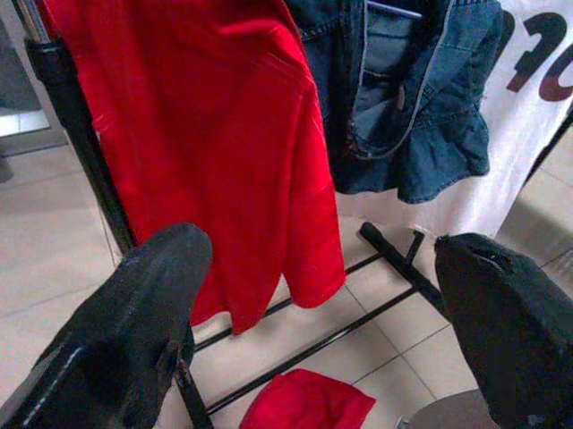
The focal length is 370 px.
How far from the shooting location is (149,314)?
0.067 metres

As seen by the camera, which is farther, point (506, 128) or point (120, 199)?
point (506, 128)

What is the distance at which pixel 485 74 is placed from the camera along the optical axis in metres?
0.430

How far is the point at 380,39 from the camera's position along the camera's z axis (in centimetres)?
40.5

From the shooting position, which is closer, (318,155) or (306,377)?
(318,155)

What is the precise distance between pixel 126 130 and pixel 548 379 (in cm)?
40.7

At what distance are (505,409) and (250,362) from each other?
0.835 m

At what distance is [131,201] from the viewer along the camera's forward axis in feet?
1.428

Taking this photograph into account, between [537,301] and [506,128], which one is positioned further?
[506,128]

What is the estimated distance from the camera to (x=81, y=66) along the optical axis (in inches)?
13.19

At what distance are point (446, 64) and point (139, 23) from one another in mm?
315

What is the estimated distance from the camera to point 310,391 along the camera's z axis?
0.793 m

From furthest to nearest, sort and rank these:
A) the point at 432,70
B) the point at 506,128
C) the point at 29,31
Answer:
the point at 506,128
the point at 432,70
the point at 29,31

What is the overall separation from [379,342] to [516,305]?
89.5 centimetres

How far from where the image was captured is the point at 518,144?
1.969 feet

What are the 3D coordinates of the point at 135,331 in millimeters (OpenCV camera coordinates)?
(-27, 20, 62)

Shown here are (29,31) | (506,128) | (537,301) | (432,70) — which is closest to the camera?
(537,301)

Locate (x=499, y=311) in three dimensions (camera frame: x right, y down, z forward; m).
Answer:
(0.043, 0.020, 0.073)

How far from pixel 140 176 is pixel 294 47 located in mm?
251

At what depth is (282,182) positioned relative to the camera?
1.114 feet

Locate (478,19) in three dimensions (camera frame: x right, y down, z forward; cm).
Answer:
(20.0, -20.9, 37.8)

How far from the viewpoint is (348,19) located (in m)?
0.376

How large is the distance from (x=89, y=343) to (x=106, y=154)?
38.2 cm
